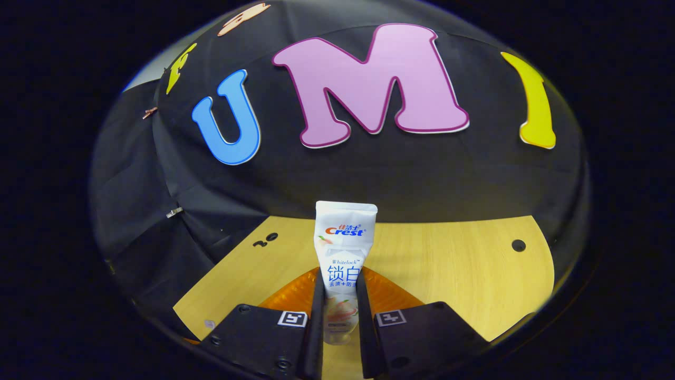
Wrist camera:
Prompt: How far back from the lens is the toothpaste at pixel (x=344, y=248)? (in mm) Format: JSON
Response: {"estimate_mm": 118}

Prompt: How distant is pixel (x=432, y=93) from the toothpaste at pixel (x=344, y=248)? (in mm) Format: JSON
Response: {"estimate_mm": 331}

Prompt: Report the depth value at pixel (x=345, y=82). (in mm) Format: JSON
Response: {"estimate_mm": 261}

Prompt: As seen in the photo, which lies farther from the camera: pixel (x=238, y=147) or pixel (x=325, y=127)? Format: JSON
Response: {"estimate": "pixel (x=238, y=147)"}

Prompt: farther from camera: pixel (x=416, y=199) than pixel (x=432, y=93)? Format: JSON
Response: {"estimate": true}

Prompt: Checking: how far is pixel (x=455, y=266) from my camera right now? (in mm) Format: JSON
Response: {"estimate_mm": 310}

